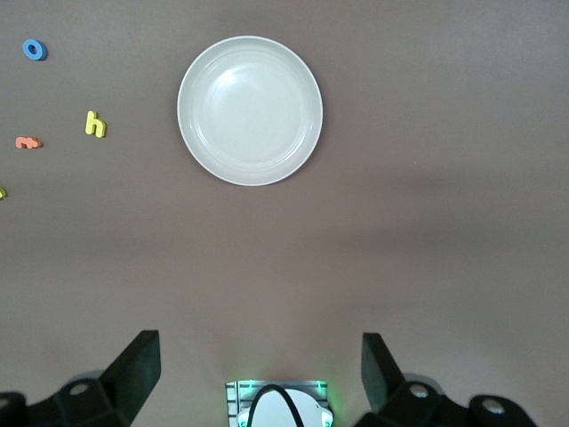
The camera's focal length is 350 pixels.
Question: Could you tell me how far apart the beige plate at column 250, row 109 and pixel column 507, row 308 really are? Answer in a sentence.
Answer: Measured in 3D, the distance from the beige plate at column 250, row 109 to pixel column 507, row 308 is 56.2 cm.

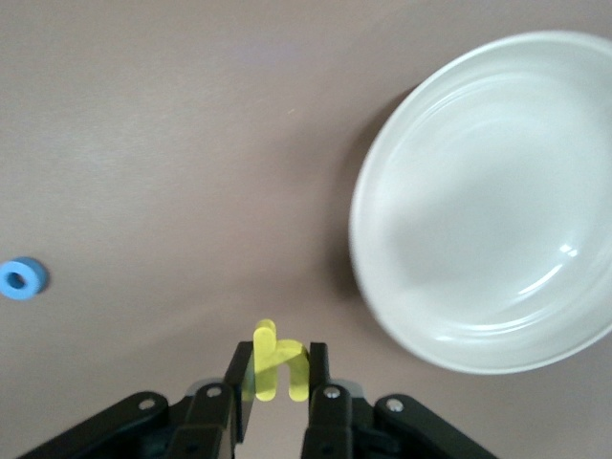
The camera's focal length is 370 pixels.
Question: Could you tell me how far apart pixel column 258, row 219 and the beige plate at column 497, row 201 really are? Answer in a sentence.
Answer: Measured in 3D, the distance from pixel column 258, row 219 to the beige plate at column 497, row 201 is 14.8 cm.

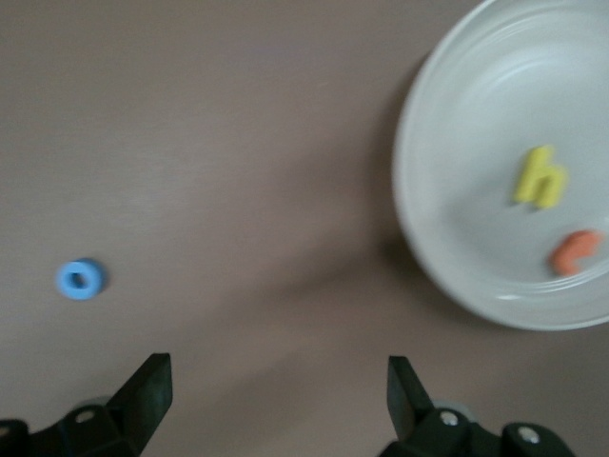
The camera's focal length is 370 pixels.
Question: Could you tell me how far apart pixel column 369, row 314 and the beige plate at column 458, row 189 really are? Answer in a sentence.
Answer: Measured in 3D, the distance from pixel column 369, row 314 to the beige plate at column 458, row 189 is 9.7 cm.

